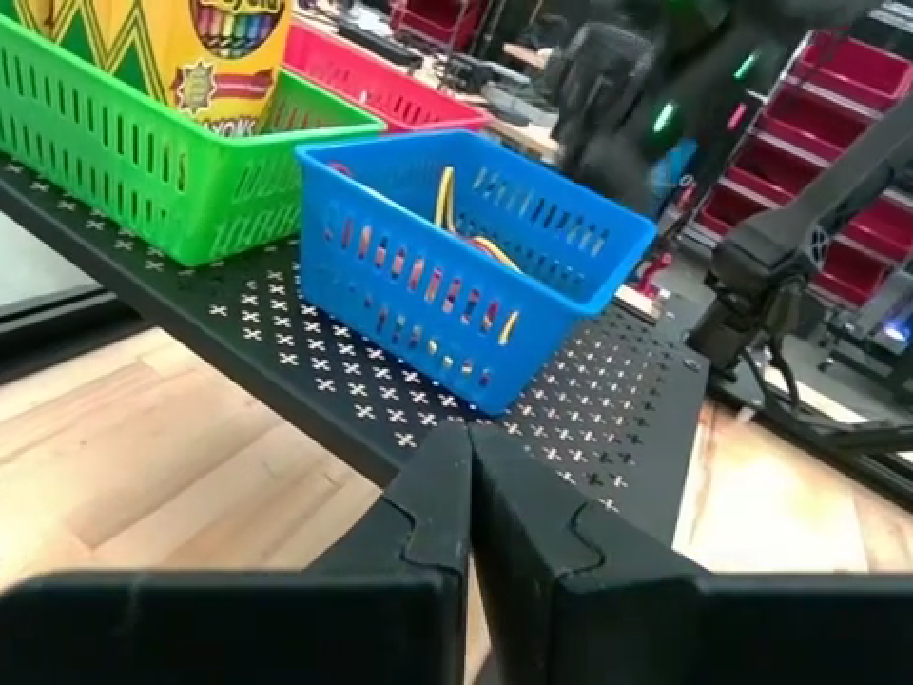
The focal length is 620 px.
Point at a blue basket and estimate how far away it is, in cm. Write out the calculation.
Position in the image: (421, 293)
Edges: (301, 146), (575, 322)
Span in pixels = sqrt((575 - 301)^2 + (322 - 146)^2) = 326 px
Physical span ≈ 10.7 cm
Depth = focal length * physical span / span in pixels = 620 * 10.7 / 326 = 20.3 cm
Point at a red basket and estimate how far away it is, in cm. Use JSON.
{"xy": [350, 73], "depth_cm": 39.3}
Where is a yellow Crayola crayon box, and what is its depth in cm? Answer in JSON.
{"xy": [193, 50], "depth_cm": 22.0}
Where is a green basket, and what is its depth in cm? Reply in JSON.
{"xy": [198, 189], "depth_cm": 20.2}
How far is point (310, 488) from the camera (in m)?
0.346
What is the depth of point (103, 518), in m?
0.286
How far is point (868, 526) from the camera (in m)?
0.527
